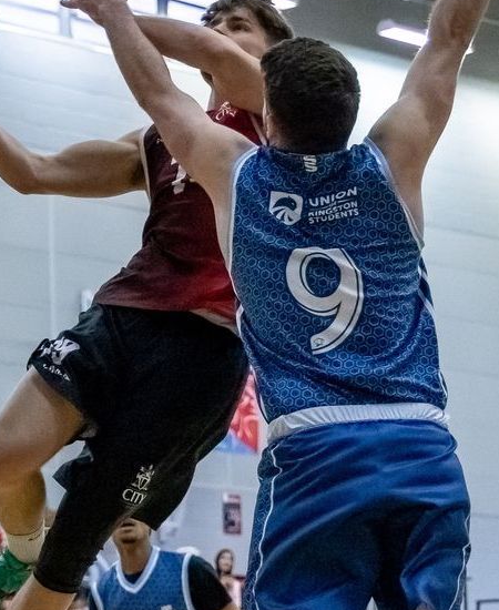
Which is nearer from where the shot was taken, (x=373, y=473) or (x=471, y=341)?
(x=373, y=473)

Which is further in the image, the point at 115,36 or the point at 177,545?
the point at 177,545

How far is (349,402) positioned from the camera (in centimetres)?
392

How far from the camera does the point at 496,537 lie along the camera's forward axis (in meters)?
23.6

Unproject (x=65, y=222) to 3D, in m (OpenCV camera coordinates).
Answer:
(-2.19, -0.99, 19.67)

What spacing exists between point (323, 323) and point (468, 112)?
2136 cm

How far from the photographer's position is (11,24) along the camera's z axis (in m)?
19.5

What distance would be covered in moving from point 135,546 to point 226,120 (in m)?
4.57

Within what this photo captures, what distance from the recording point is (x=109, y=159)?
18.2 ft

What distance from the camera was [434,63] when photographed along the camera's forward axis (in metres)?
4.21

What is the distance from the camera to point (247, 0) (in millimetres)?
5262

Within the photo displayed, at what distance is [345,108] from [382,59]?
1987 cm

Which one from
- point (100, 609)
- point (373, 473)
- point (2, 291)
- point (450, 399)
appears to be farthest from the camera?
point (450, 399)

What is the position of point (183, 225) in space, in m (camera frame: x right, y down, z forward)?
(-0.21, -0.25, 5.27)

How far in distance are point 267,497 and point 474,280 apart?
67.6ft

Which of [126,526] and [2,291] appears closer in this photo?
[126,526]

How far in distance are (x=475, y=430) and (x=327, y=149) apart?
20059mm

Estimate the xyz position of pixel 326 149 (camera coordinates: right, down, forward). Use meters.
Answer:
(0.19, -0.39, 4.09)

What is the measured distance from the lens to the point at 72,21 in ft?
66.4

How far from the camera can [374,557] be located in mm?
3875

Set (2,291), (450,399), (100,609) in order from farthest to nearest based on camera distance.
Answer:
(450,399) > (2,291) > (100,609)

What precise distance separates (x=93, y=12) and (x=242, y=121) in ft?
2.92

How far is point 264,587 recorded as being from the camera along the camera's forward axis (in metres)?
3.85
